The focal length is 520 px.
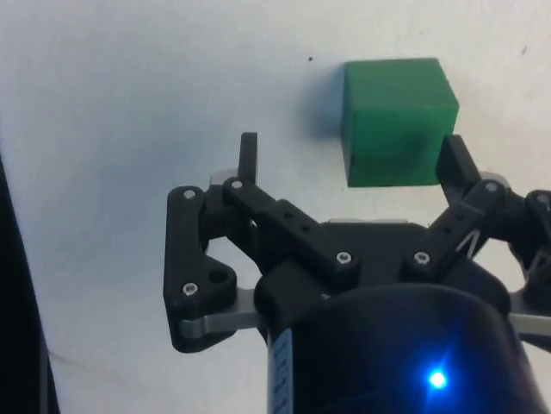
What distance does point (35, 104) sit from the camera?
0.30m

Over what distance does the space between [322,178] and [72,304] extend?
23.2cm

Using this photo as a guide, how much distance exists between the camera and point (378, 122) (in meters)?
0.25

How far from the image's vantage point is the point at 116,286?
0.41 metres

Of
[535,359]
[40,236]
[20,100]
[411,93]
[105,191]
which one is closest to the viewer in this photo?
[411,93]

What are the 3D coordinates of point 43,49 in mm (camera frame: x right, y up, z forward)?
(-125, 89, 283)

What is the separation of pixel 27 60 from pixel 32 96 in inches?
0.86

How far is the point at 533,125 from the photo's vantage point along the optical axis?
1.026ft

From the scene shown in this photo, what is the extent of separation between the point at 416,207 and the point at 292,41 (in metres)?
0.14

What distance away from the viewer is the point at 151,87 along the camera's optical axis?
0.30 metres

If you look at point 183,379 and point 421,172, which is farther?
point 183,379

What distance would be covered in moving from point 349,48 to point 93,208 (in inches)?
7.81

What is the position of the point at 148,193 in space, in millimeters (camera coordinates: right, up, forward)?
(-85, 15, 347)

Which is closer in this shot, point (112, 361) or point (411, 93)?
point (411, 93)

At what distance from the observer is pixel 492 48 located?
11.08 inches

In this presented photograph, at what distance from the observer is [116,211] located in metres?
0.36

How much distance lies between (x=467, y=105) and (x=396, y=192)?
0.234 feet

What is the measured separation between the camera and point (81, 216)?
0.36 metres

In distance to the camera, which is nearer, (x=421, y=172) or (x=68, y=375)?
(x=421, y=172)

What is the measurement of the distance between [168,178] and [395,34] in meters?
0.16

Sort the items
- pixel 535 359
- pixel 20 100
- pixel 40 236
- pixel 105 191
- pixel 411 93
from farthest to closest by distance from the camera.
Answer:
1. pixel 535 359
2. pixel 40 236
3. pixel 105 191
4. pixel 20 100
5. pixel 411 93

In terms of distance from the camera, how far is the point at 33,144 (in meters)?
0.32

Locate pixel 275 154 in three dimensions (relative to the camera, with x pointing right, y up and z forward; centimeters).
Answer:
(-0.1, 3.8, 32.7)
